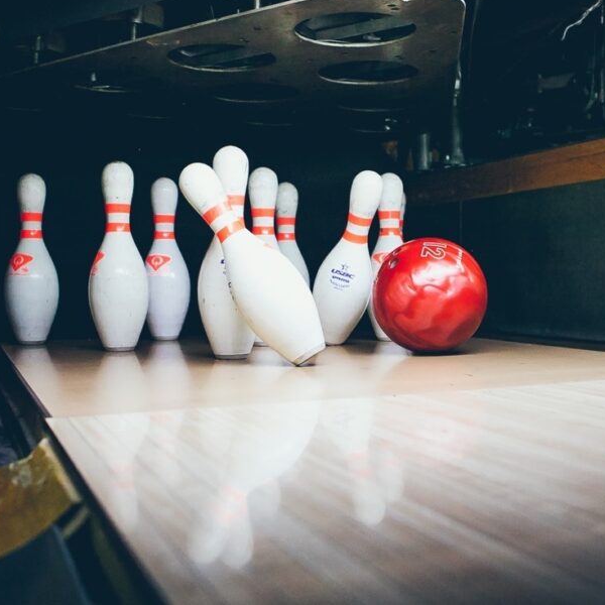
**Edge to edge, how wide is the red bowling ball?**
around 21 cm

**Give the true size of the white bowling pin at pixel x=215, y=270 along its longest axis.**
around 37 cm

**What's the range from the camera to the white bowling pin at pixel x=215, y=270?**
around 168 cm

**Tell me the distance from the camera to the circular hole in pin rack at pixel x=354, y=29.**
around 164 cm

